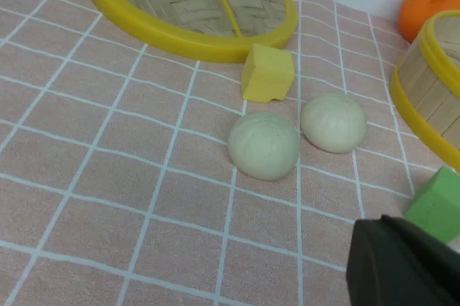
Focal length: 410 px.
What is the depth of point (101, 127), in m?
0.292
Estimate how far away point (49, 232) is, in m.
0.227
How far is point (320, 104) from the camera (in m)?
0.331
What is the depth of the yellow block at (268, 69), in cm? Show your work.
Actual span ≈ 4.6 cm
Edges: (261, 102), (274, 48)
Apparent span = √((274 − 261)² + (102 − 48)²) = 56 px
Distance from the camera = focal length × actual span / apparent span = 410 × 4.6 / 56 = 33.7 cm
